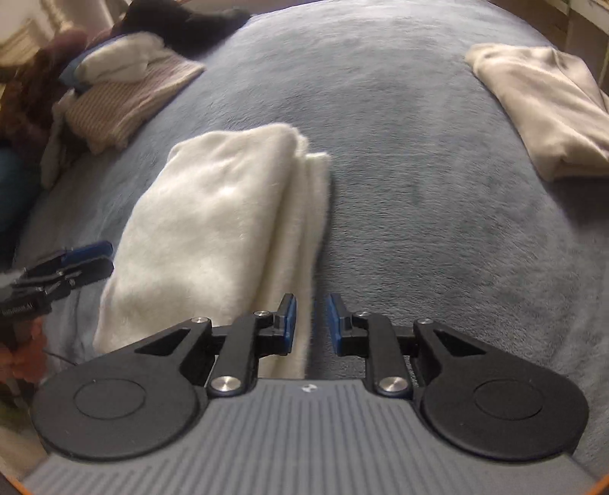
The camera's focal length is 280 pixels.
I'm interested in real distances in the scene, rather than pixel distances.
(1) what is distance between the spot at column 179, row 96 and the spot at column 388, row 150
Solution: 50.5 centimetres
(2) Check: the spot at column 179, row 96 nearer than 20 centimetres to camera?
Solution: No
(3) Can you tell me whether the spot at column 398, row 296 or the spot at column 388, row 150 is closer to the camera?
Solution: The spot at column 398, row 296
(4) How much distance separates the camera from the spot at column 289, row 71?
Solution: 45.8 centimetres
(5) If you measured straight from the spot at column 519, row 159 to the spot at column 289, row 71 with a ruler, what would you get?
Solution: 40.4 centimetres
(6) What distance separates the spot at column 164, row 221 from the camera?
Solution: 26.4 centimetres
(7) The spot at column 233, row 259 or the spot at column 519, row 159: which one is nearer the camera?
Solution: The spot at column 233, row 259
